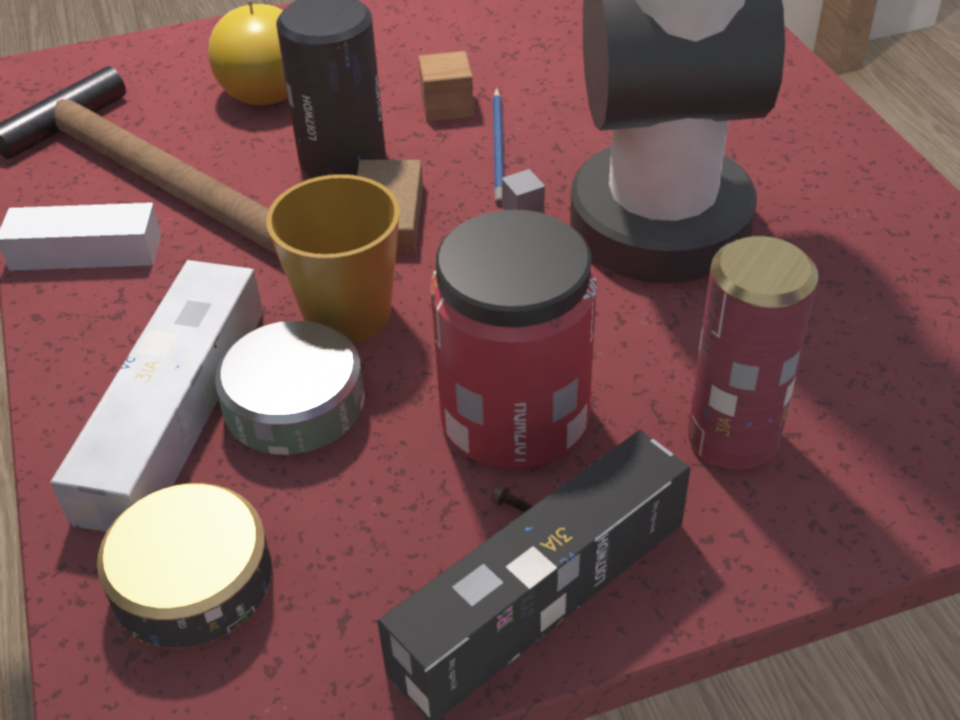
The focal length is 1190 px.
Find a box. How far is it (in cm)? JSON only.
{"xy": [532, 574], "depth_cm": 57.1}
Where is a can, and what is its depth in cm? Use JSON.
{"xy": [332, 84], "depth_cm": 81.6}
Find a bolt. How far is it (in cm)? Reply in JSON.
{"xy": [509, 499], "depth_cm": 65.7}
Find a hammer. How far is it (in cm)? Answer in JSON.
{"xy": [129, 151], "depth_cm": 87.8}
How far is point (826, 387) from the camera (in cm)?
72.1
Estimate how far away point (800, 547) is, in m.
0.639
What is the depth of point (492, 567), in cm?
57.4
